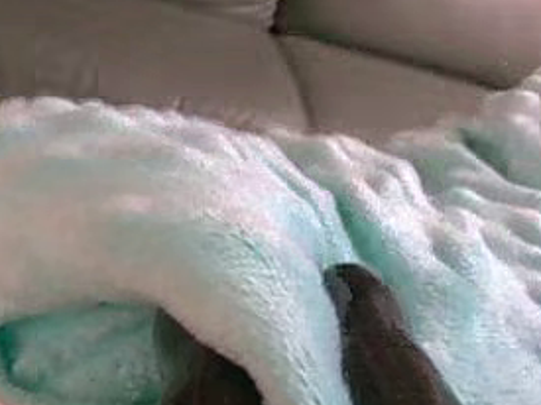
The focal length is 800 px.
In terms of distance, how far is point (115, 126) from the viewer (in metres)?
0.12

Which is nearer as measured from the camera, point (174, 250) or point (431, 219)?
point (174, 250)

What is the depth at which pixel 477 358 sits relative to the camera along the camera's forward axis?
0.11 metres

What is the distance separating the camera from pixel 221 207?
0.09 metres

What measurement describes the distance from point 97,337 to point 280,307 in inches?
1.38

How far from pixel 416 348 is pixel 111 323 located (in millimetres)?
38

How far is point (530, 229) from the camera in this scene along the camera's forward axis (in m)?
0.14

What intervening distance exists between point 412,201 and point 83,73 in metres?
0.76

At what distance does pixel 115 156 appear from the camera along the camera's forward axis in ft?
0.36

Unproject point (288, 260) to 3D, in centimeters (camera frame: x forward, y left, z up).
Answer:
(8.0, -0.2, -0.6)

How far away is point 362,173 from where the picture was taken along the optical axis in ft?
0.45

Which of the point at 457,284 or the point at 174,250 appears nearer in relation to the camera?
the point at 174,250

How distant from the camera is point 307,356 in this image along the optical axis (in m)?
0.07

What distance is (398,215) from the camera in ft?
0.43

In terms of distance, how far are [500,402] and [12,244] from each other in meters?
0.07

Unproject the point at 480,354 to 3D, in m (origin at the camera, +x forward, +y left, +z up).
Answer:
(0.109, -0.029, -0.021)

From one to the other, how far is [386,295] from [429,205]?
5.6 cm

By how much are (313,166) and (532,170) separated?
59mm

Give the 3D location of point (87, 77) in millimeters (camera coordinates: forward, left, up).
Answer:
(849, 193, 131)

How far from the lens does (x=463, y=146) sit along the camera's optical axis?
6.73 inches
